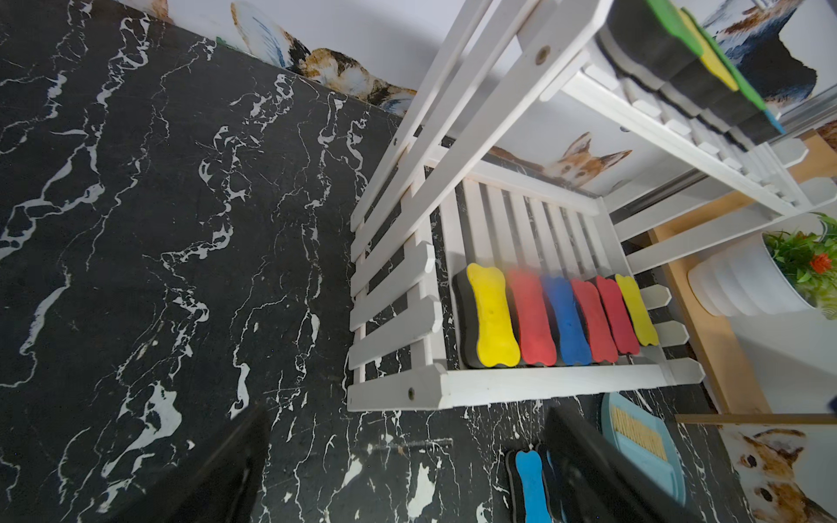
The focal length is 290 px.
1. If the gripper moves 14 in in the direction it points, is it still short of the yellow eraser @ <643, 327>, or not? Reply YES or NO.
NO
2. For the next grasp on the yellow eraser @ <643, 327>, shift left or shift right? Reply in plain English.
With respect to the fingers, the yellow eraser @ <643, 327> is located on the right.
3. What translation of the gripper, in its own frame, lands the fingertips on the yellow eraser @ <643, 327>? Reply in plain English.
The TCP reaches the yellow eraser @ <643, 327> after a tool-frame translation of 9.0 in right, 4.0 in down and 6.4 in forward.
